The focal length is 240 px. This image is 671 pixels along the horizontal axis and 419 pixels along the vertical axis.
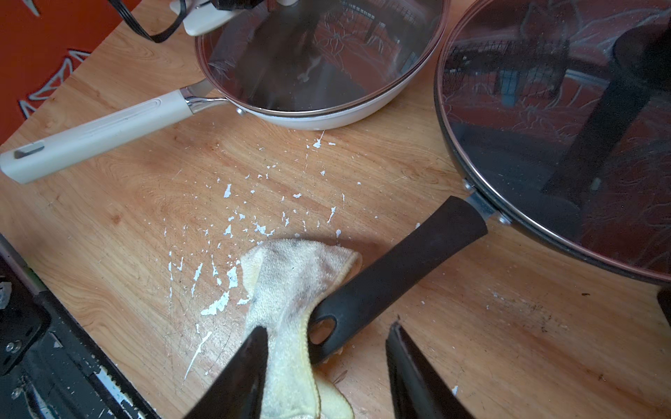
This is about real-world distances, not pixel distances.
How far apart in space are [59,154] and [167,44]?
34.0 centimetres

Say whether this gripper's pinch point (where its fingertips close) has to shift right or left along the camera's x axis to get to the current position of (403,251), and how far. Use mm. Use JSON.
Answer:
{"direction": "right", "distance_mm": 53}

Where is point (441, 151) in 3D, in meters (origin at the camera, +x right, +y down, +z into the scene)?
(0.144, -0.062, 0.299)

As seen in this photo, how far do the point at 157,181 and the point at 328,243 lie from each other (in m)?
0.280

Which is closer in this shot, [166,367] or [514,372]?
[514,372]

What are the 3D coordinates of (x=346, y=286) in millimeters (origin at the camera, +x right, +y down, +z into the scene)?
(12, 53, 164)

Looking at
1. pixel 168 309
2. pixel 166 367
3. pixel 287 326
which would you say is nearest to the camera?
pixel 287 326

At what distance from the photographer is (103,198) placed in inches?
14.25

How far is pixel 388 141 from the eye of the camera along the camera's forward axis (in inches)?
12.46

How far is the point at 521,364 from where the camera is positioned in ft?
0.707

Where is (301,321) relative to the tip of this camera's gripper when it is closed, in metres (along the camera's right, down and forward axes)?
(-0.018, 0.020, 0.057)

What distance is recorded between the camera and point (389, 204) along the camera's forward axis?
28.7 cm

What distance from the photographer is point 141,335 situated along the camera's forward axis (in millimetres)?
281

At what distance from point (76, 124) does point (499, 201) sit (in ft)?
2.171

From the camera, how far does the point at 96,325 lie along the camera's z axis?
0.294m

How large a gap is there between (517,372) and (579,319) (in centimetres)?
7.6

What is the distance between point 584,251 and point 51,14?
2.886 ft

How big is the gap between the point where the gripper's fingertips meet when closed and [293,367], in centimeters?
6.9

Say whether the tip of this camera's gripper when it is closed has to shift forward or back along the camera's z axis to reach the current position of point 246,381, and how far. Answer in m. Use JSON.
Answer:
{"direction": "back", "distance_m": 0.023}

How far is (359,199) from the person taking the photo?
0.968 ft

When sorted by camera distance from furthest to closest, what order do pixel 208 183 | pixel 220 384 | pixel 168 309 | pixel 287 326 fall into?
pixel 208 183
pixel 168 309
pixel 287 326
pixel 220 384

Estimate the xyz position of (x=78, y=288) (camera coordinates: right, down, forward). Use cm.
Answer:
(-33.7, 10.7, 31.7)

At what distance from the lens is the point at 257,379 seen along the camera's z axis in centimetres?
8.2

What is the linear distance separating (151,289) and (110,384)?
0.100 metres

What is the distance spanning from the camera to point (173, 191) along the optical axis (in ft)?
1.134

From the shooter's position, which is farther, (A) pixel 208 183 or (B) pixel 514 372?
(A) pixel 208 183

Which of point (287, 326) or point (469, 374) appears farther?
point (469, 374)
